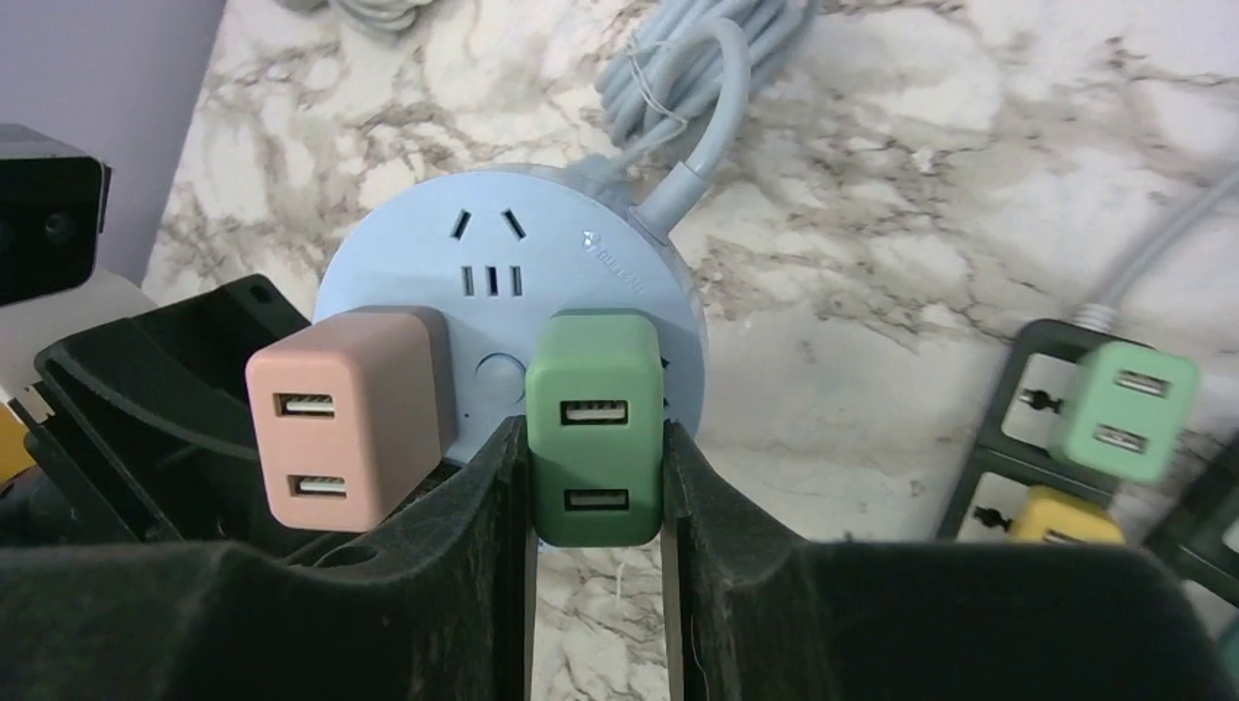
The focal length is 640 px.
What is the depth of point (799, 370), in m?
0.310
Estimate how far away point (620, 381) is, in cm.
12.2
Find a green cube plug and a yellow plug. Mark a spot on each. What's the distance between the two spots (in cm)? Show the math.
Green cube plug: at (595, 368), depth ≈ 12.2 cm
Yellow plug: at (1060, 519), depth ≈ 19.6 cm
Difference across the image ≈ 15.0 cm
Depth difference = 19.6 − 12.2 = 7.4 cm
Total distance = √(difference across the image² + depth difference²) = √(15.0² + 7.4²) = 16.7 cm
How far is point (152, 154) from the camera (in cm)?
58.3
